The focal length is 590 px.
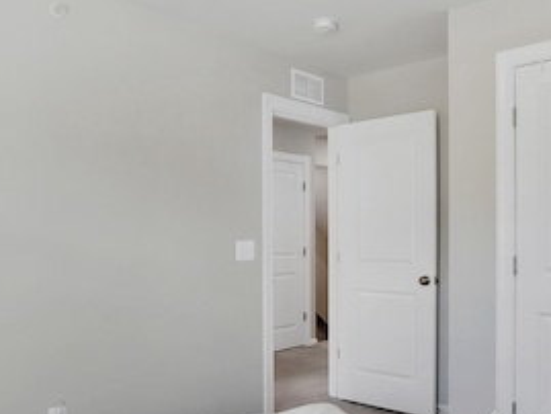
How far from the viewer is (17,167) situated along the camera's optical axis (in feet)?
8.49

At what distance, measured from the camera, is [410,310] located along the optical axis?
395 cm

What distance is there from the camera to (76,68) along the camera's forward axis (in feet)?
9.34

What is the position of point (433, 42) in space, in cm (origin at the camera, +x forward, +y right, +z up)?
(375, 96, 100)

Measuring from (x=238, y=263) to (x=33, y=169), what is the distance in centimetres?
137

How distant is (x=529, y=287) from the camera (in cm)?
290

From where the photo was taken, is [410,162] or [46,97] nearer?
[46,97]

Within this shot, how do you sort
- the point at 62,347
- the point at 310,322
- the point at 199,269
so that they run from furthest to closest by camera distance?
the point at 310,322 > the point at 199,269 > the point at 62,347

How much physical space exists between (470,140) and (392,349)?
1593mm

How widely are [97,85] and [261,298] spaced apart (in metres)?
1.60

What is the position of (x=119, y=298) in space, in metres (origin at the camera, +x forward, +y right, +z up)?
(2.94, -0.79, -0.47)

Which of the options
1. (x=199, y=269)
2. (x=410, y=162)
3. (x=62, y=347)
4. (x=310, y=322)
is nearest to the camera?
(x=62, y=347)

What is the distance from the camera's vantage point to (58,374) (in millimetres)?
2655

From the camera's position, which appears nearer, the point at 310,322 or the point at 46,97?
the point at 46,97

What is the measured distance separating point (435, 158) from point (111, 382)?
2429 millimetres

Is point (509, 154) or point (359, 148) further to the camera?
point (359, 148)

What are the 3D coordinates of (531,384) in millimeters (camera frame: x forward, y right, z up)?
(2854, 1248, -872)

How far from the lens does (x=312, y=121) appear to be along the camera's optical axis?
4.24 meters

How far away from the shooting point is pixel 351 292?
14.0 feet

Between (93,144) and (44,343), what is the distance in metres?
0.97

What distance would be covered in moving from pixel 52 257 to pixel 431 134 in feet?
8.15

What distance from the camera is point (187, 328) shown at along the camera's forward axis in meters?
3.25

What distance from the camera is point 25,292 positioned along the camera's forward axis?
2.57 meters
